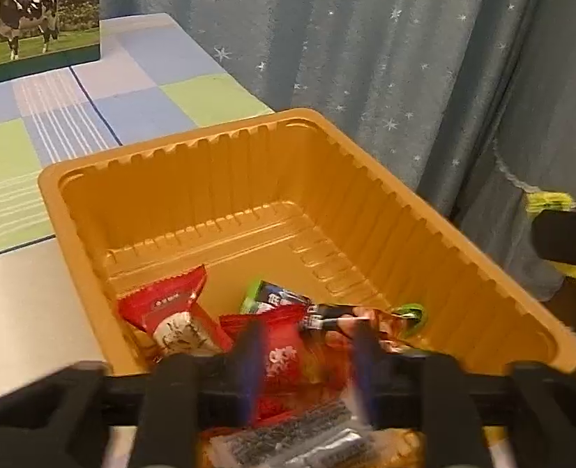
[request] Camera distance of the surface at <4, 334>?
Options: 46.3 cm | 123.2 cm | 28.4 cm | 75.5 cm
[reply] 28.4 cm
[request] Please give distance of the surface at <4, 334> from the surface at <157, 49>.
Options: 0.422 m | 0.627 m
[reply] 0.422 m
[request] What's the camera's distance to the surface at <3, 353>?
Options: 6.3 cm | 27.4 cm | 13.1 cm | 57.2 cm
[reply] 27.4 cm
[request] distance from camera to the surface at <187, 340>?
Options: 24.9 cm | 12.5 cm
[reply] 24.9 cm
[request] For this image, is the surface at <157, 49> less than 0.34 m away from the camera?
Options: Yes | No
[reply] No
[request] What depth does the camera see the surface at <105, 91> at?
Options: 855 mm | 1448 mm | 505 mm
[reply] 505 mm
